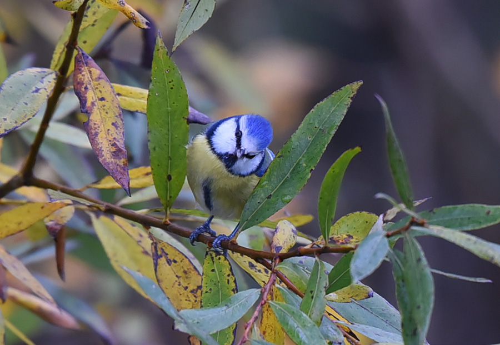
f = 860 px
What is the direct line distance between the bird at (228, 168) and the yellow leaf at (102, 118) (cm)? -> Just about 15.8 cm.
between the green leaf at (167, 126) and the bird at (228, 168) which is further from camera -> I'd go with the bird.
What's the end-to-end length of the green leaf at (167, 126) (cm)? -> Best guess, 7.3 cm.
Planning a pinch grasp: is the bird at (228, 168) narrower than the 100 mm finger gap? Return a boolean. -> True
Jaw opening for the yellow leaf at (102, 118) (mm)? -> 16 mm or so.
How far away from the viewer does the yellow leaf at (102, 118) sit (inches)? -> 13.7 in or so.
